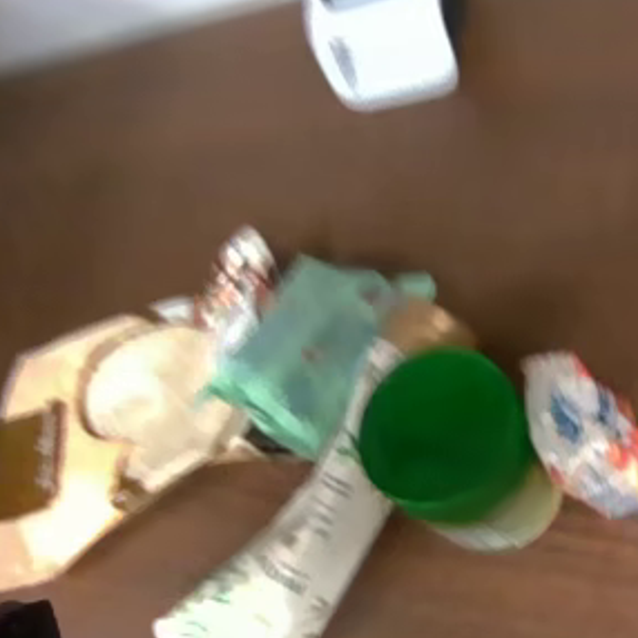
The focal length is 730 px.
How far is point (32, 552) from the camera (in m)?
0.430
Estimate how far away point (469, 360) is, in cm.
28.2
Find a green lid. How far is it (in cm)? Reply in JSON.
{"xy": [445, 445], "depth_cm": 27.3}
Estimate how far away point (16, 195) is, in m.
0.646
